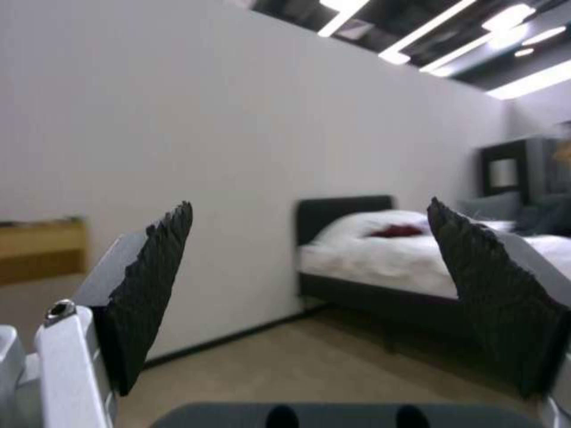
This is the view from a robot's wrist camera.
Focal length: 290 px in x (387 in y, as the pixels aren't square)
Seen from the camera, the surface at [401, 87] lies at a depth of 378.0 cm.
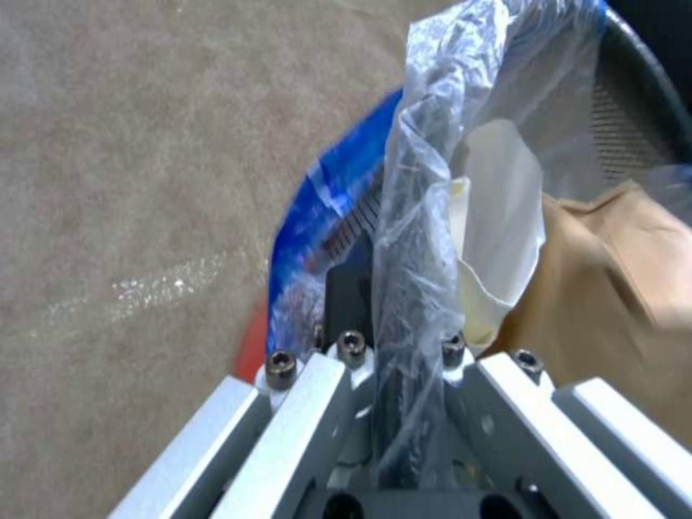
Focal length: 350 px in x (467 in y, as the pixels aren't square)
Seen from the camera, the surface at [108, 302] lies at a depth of 48.0 cm.
